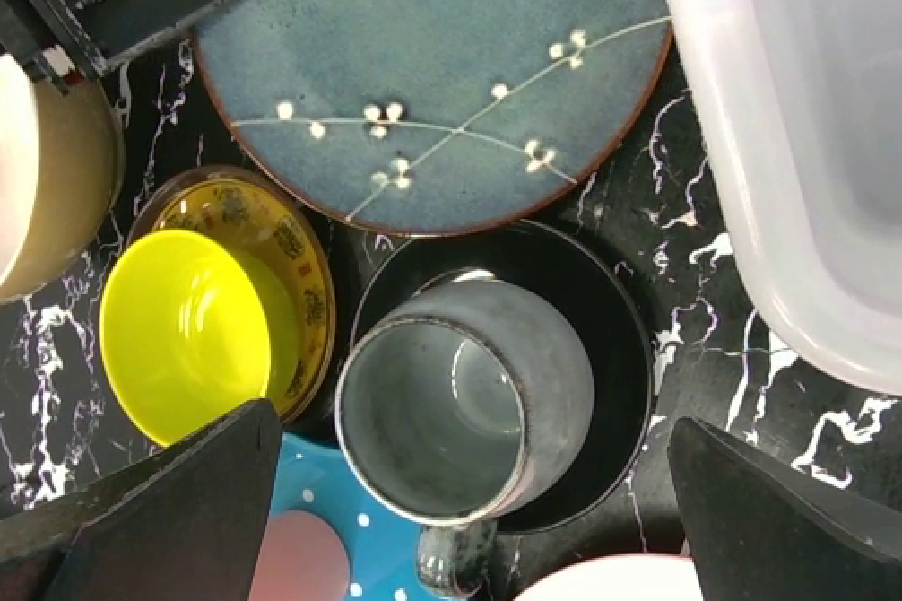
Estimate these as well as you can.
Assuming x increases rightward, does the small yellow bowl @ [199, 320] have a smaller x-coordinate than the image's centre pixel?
Yes
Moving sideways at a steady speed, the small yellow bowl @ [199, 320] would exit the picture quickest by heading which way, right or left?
Left
